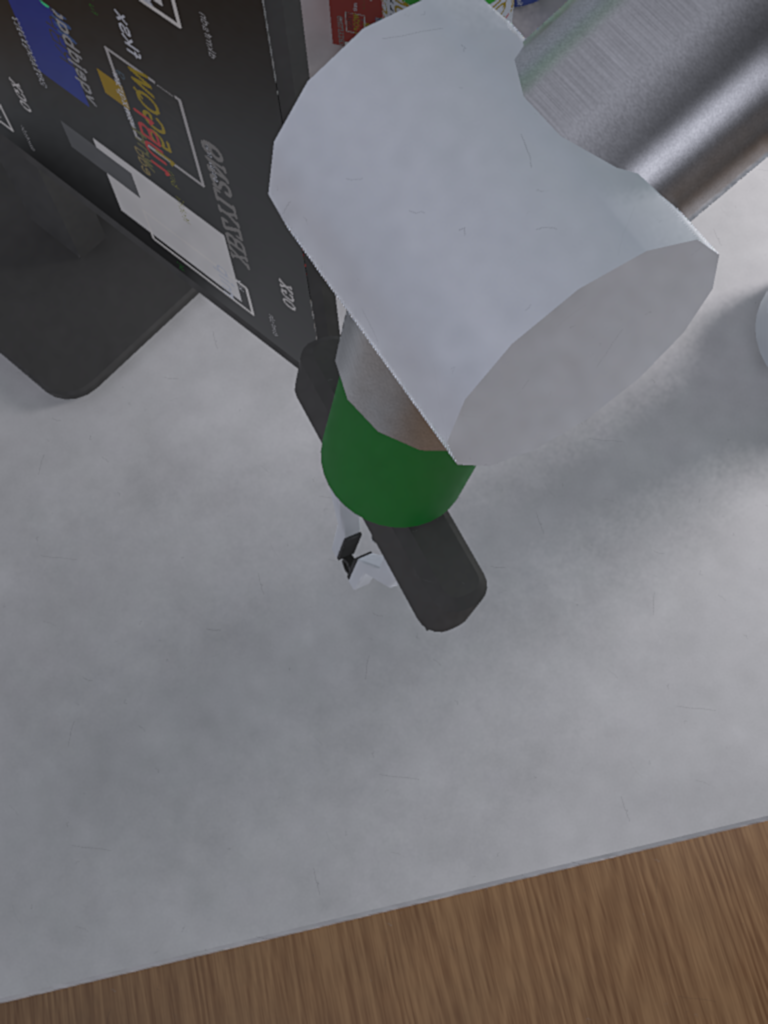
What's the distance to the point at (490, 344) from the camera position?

26.8 centimeters

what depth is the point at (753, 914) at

136.4 centimeters

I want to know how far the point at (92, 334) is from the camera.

75.6 centimeters

